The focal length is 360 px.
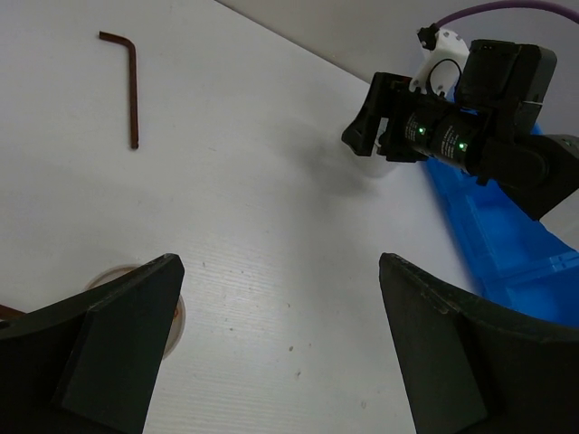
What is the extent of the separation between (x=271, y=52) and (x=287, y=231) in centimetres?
30.1

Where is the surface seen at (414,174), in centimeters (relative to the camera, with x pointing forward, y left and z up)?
(60.9, -21.2, 8.3)

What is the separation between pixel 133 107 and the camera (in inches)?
15.74

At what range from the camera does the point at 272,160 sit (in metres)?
0.471

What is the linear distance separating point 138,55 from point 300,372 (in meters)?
0.422

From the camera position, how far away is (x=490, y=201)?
2.128 ft

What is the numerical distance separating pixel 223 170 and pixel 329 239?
6.34 inches

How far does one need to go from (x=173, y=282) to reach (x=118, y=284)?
0.033m

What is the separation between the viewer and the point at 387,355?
0.438m

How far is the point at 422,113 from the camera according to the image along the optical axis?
38.4 centimetres

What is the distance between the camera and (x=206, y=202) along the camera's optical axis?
40.2cm

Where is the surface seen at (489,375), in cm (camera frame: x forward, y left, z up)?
(6.6, -3.7, -2.9)

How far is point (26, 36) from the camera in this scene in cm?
37.6

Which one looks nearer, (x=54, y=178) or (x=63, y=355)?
(x=63, y=355)

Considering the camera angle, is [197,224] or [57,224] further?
[197,224]

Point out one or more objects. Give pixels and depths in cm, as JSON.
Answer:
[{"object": "key", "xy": [133, 91], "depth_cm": 40.7}, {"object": "bin", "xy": [507, 244], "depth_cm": 65.7}]

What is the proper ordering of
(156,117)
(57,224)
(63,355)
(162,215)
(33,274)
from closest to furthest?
(63,355) → (33,274) → (57,224) → (162,215) → (156,117)

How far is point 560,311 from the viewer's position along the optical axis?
0.655 metres
